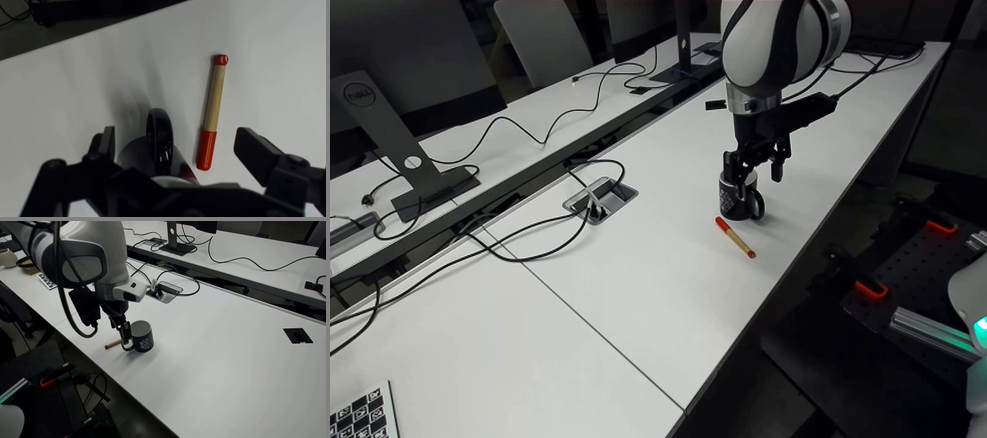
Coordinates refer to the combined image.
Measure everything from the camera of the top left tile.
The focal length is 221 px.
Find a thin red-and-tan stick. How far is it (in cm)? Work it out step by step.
Pixel: (213, 111)
Edge pixels: (202, 170), (220, 55)
Span in pixels = √((220 − 202)² + (170 − 55)²) = 116 px
True span ≈ 14.0 cm
Depth = focal length × true span ÷ span in pixels = 221 × 14.0 ÷ 116 = 26.7 cm
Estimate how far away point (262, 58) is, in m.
0.267
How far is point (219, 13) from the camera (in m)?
0.259
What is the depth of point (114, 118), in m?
0.280
